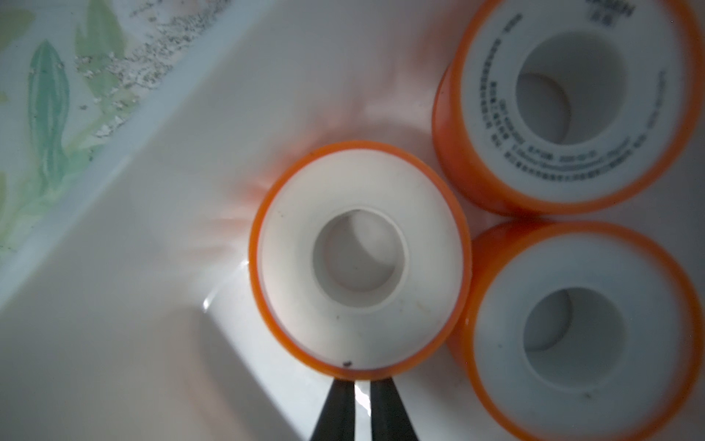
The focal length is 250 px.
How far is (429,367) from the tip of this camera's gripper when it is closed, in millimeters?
33

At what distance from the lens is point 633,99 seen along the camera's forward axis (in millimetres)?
72

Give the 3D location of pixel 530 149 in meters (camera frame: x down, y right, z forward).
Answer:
(-0.022, 0.052, 0.074)

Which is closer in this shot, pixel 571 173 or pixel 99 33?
pixel 571 173

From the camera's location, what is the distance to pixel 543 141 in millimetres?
73

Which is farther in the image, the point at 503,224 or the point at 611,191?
the point at 503,224

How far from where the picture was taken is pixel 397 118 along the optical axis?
100 mm

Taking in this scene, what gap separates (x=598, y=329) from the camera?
0.280ft

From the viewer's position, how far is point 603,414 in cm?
7.8

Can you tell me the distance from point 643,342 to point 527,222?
0.151ft

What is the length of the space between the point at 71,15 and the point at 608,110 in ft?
0.74

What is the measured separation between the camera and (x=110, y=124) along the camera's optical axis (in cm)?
11.9

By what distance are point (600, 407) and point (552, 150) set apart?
0.08 metres

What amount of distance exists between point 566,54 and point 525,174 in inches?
1.56

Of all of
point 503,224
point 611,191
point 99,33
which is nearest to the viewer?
point 611,191

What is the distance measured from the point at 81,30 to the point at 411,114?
6.34 inches

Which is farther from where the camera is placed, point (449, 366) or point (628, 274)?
point (449, 366)

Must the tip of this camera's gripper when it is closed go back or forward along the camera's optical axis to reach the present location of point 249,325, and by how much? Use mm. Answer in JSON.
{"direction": "forward", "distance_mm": 18}

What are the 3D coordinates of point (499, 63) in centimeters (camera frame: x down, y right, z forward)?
(-4.5, 4.2, 7.3)

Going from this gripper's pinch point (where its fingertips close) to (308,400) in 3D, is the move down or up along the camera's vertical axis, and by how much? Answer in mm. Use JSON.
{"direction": "down", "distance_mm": 22}

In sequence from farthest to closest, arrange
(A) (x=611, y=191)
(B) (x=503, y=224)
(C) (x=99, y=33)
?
1. (C) (x=99, y=33)
2. (B) (x=503, y=224)
3. (A) (x=611, y=191)

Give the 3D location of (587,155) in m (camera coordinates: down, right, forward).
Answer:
(-0.020, 0.069, 0.073)

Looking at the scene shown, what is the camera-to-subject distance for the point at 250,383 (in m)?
0.11

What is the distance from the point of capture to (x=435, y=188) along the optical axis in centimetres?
8.0

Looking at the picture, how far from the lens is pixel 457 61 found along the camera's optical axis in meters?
0.07

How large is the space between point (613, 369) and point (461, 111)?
8.9cm

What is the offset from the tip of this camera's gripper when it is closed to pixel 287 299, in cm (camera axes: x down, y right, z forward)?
(-2.9, -2.3, -1.5)
